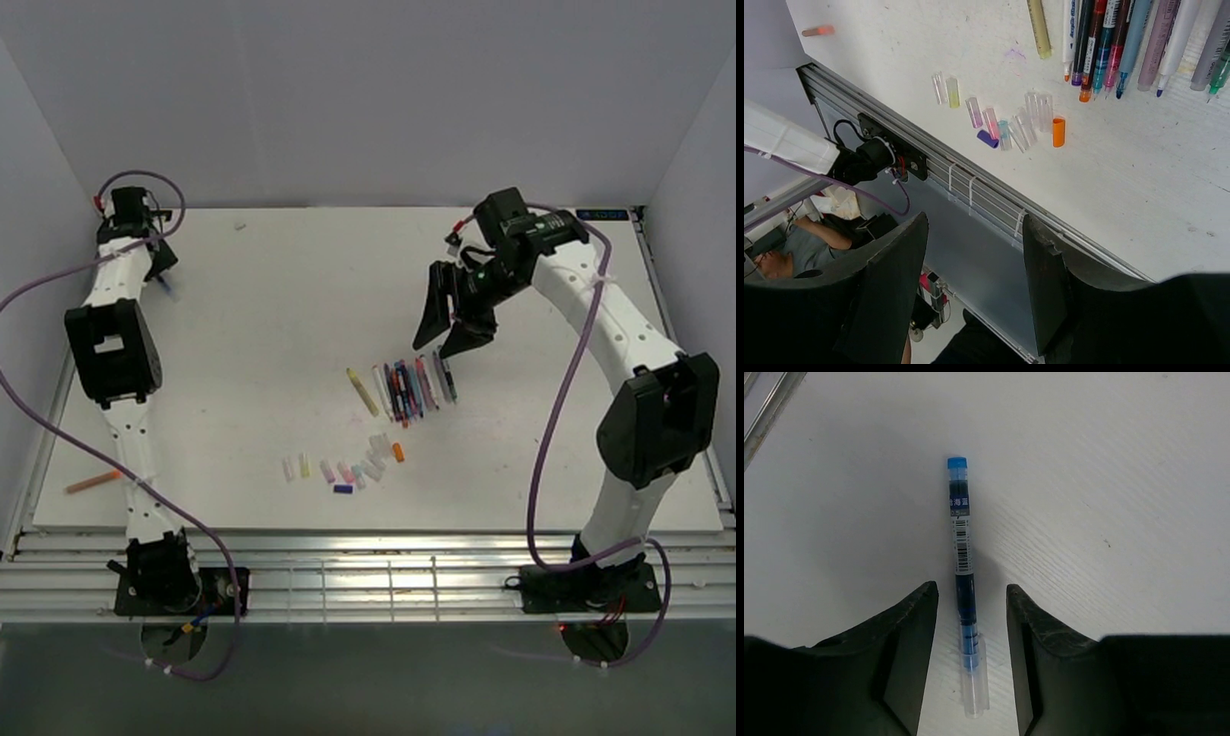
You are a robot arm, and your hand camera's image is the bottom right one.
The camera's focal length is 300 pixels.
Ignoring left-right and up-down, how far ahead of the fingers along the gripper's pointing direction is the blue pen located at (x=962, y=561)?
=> About 1.2 cm along the axis.
